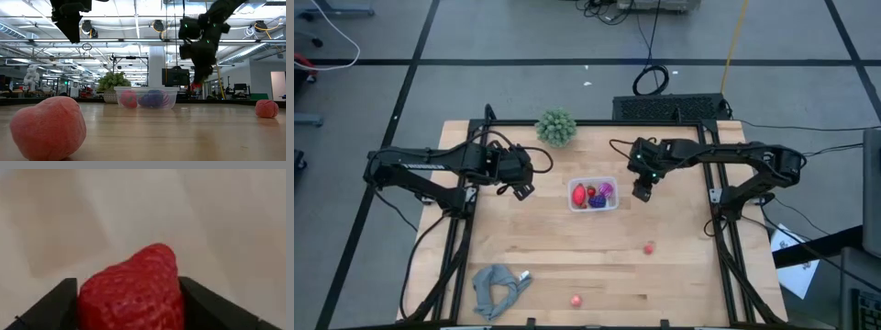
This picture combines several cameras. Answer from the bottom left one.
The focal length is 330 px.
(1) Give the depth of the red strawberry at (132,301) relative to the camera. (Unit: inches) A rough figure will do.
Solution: 3 inches
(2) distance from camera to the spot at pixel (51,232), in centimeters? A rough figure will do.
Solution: 17 centimeters
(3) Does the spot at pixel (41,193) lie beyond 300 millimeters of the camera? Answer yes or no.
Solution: No
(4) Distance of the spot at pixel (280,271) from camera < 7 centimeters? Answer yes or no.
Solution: No
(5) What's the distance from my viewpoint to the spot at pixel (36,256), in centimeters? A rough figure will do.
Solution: 18 centimeters
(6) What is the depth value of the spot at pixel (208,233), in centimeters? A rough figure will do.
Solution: 17 centimeters
